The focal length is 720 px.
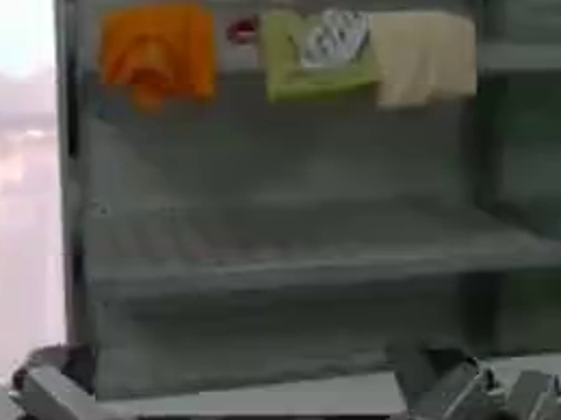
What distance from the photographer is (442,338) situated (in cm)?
176.4

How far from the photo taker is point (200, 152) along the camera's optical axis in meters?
1.54

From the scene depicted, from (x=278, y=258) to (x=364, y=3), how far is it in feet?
2.27

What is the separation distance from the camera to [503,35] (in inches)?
62.93

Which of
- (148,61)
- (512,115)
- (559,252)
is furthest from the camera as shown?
(512,115)

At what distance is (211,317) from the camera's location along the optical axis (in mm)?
1583

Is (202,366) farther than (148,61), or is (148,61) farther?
(202,366)

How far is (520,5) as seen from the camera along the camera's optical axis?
1.54 m

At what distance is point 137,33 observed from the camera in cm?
107.8

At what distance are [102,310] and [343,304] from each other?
1.783 feet

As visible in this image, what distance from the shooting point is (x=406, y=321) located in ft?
5.66

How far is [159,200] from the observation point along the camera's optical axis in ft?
5.04

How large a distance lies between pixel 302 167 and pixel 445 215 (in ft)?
1.06

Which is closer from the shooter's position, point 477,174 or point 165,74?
point 165,74

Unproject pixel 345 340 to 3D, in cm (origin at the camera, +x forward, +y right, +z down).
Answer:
(169.1, 14.4, 30.1)

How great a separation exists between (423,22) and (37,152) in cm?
92.1

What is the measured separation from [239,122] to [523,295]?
0.72 metres

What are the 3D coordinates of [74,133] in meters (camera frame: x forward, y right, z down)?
(1.416, -0.420, -0.156)

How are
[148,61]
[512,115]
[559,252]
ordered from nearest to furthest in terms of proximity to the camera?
1. [148,61]
2. [559,252]
3. [512,115]

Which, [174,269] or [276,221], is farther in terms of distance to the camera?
[276,221]

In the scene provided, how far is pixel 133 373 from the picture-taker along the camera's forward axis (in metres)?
1.56

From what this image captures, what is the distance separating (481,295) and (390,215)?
0.35 metres

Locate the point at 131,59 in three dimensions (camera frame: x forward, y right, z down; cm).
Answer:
(107.8, -23.2, -23.2)
